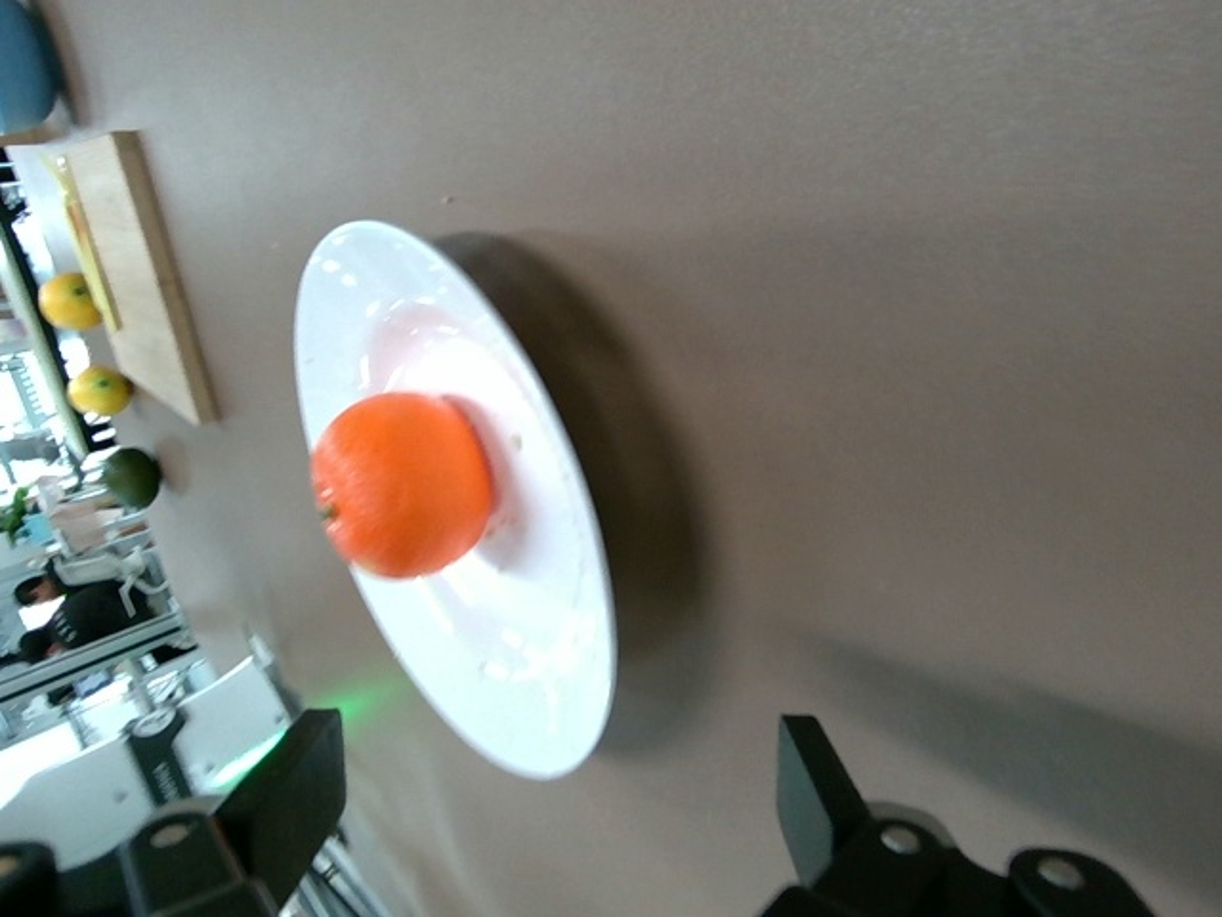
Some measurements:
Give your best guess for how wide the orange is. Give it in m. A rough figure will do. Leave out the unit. 0.06
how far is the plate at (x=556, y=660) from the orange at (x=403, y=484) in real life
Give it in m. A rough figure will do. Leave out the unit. 0.08
